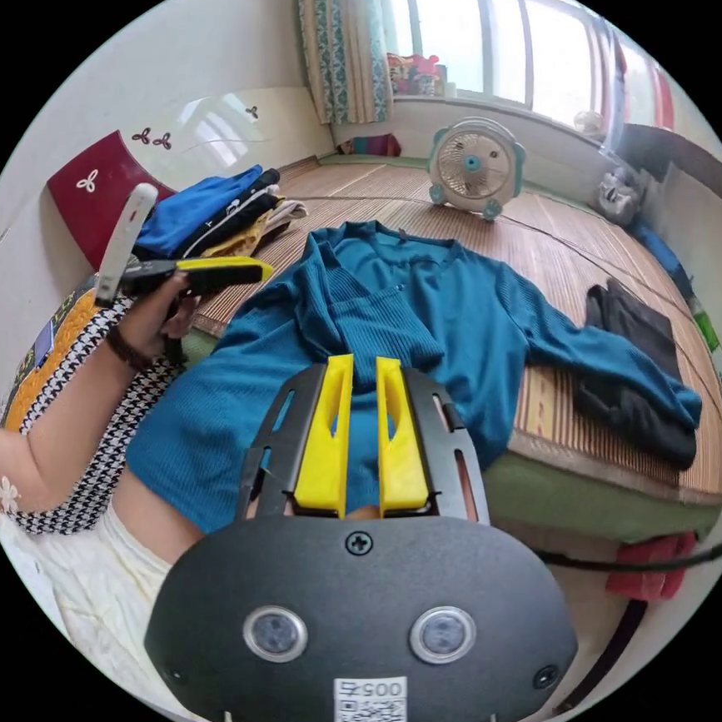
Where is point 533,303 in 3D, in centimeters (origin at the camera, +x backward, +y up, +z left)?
(-32.0, 9.8, -28.8)

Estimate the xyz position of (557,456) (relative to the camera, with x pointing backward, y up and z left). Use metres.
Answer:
(-0.201, -0.113, -0.232)

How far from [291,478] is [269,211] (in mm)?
608

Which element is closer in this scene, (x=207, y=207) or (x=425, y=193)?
(x=207, y=207)

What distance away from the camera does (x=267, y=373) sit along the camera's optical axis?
0.298 m

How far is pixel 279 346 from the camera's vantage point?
33.6cm

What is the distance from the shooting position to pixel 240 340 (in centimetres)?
34.8

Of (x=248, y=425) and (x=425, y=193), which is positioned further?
(x=425, y=193)

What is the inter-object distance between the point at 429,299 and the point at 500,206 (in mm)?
440

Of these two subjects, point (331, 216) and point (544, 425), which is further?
point (331, 216)

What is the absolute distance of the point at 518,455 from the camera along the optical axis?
0.713 feet

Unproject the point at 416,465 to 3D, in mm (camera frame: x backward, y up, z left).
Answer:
(-67, -32, -17)

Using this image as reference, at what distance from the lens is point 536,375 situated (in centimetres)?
26.5

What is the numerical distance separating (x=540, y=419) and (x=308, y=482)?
0.964ft

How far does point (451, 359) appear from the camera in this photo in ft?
0.958

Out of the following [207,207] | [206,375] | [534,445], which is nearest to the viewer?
[534,445]

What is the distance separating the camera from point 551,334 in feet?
0.904

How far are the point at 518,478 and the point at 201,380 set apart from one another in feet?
1.304

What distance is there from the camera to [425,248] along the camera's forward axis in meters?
0.439

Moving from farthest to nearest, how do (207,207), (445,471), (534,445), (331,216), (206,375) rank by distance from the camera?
(331,216) → (207,207) → (206,375) → (534,445) → (445,471)

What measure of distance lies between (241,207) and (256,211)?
0.035m

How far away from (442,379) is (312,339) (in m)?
0.180

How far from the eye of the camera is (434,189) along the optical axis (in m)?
0.551
